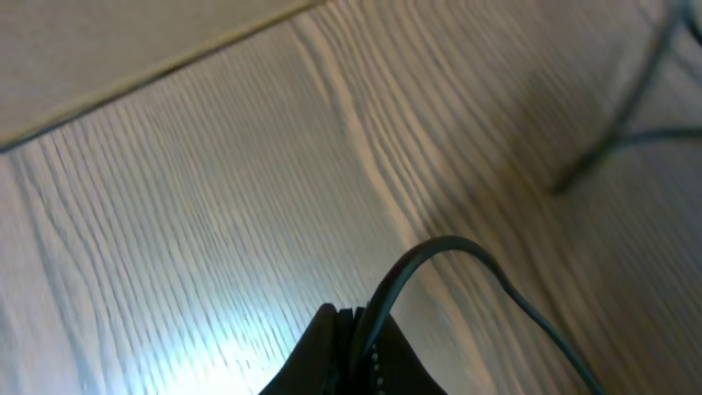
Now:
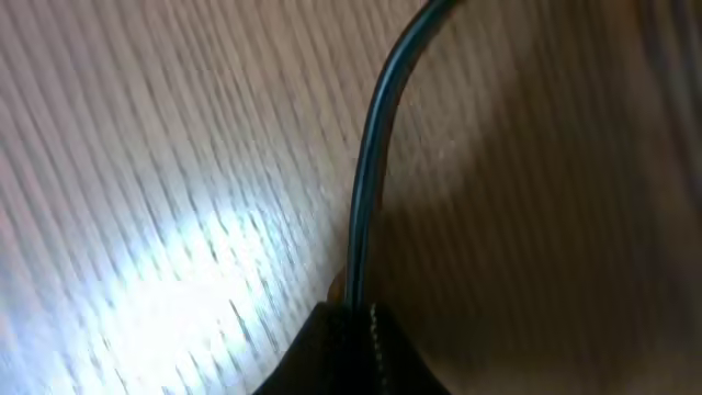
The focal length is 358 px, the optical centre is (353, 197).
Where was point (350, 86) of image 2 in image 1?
[264, 242]
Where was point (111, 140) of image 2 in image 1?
[160, 283]
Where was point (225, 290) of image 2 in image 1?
[214, 349]
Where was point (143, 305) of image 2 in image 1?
[173, 365]
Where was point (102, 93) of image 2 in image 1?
[157, 262]
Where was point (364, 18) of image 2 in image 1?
[267, 214]
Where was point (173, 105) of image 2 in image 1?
[188, 263]
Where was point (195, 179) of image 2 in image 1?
[198, 295]
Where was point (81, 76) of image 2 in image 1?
[148, 256]
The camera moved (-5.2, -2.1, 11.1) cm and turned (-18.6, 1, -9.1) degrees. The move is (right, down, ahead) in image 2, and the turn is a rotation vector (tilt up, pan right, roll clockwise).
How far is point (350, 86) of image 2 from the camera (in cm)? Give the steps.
Match in image 1: (264, 242)
Lens distortion: small
Without the rotation = (264, 242) rotated by (18.6, -1, 9.1) degrees = (259, 109)
Parallax in x = 259 - 350 = -91 px
Pixels from centre = 259 - 353 = -94 px
Depth = (focal length · move right - pixels from centre · move ahead) / parallax = (358 · (-5.2) - (-94) · 11.1) / (-91) = (-1861.6 - (-1043.4)) / (-91) = -818.2 / (-91) = 9.0 cm
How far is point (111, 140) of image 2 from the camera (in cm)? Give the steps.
Match in image 1: (160, 283)
Lens distortion: small
Without the rotation = (160, 283) rotated by (18.6, -1, 9.1) degrees = (152, 134)
Parallax in x = 152 - 111 = 41 px
Pixels from centre = 152 - 353 = -201 px
Depth = (focal length · move right - pixels from centre · move ahead) / parallax = (358 · (-5.2) - (-201) · 11.1) / 41 = (-1861.6 - (-2231.1)) / 41 = 369.5 / 41 = 9.0 cm
